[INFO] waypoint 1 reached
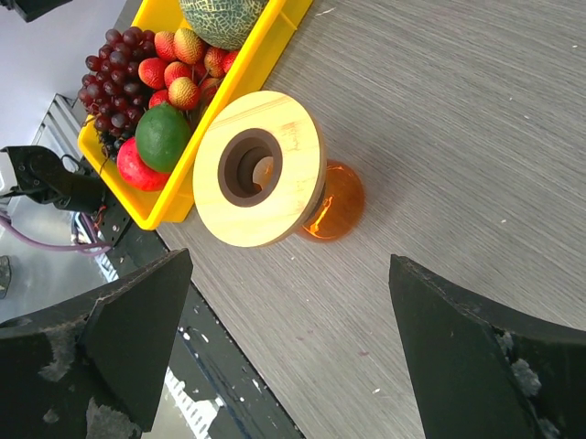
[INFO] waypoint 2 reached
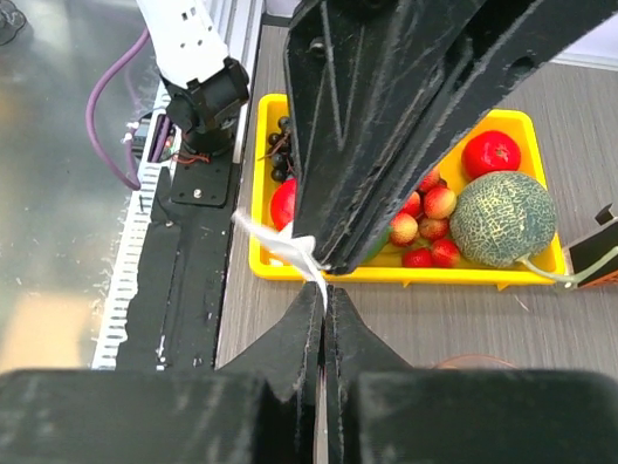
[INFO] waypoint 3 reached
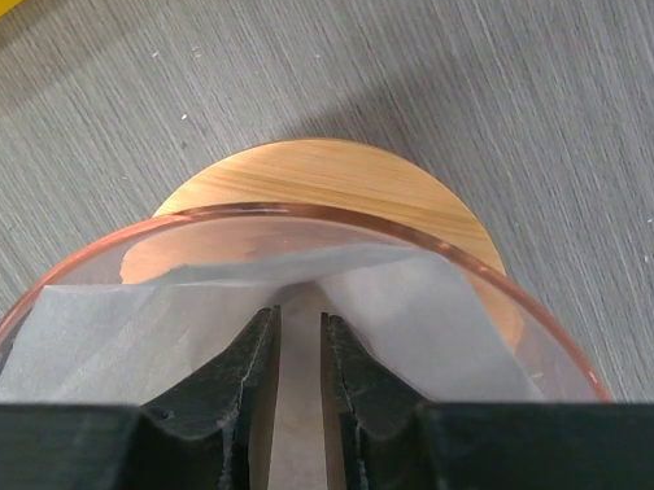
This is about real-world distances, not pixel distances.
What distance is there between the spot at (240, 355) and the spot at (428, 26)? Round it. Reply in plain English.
The actual distance between the spot at (240, 355) and the spot at (428, 26) is close to 21 cm.

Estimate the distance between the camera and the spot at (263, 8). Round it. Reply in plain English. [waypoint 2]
The distance between the lens and the spot at (263, 8) is 76 cm.

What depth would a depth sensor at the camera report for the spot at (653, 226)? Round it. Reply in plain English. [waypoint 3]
The spot at (653, 226) lies at roughly 28 cm from the camera.

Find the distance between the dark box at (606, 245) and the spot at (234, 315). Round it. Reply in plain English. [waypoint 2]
Measured point to point, the dark box at (606, 245) and the spot at (234, 315) are 44 cm apart.

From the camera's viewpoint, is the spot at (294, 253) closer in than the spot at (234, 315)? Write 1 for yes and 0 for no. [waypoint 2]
1

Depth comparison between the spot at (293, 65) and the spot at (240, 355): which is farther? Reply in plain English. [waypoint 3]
When the spot at (293, 65) and the spot at (240, 355) are compared by camera distance, the farther is the spot at (293, 65).

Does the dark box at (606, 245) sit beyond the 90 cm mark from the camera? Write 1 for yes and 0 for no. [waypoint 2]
0

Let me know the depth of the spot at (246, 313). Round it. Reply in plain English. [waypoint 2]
The spot at (246, 313) appears at a camera distance of 54 cm.

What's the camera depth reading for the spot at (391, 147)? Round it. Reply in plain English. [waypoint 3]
Relative to the camera, the spot at (391, 147) sits at a depth of 28 cm.

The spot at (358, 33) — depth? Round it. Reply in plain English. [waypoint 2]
The camera sees the spot at (358, 33) at a depth of 14 cm.

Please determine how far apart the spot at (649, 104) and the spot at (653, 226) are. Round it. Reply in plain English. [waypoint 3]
Straight-line distance, the spot at (649, 104) to the spot at (653, 226): 7 cm.

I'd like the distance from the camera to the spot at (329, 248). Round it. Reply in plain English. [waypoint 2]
The estimated depth of the spot at (329, 248) from the camera is 14 cm.

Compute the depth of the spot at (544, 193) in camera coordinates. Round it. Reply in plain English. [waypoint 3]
The camera is separated from the spot at (544, 193) by 28 cm.

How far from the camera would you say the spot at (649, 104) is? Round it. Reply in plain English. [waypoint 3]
From where the picture was taken, the spot at (649, 104) is about 27 cm away.

